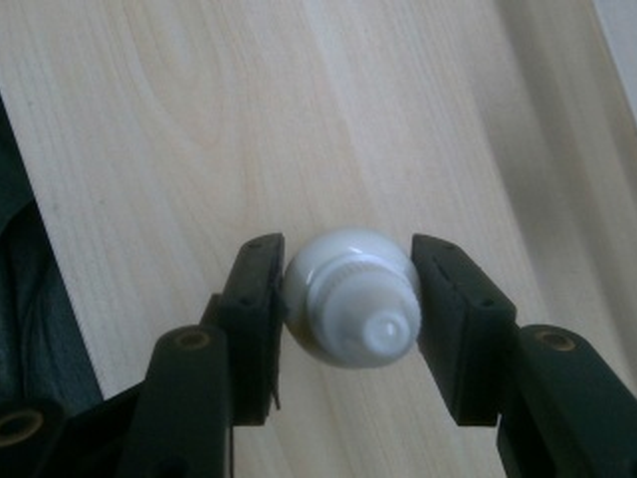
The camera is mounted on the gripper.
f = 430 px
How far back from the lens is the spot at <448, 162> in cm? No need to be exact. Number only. 16
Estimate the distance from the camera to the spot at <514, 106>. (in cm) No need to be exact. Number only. 16
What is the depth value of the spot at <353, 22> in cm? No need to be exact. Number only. 15
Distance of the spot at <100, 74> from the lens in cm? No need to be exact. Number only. 15
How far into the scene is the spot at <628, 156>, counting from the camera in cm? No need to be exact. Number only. 16
